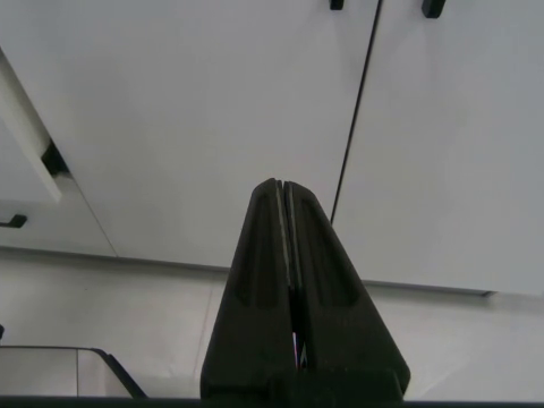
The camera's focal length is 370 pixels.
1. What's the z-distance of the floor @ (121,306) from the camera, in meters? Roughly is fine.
Around 0.74 m
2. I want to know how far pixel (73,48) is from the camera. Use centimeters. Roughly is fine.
Around 38 cm
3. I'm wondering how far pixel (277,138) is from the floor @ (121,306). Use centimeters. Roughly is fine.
Around 51 cm
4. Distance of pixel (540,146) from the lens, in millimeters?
Around 433 mm
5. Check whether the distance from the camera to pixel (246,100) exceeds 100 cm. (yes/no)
No
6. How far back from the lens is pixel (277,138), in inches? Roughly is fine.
Around 18 in
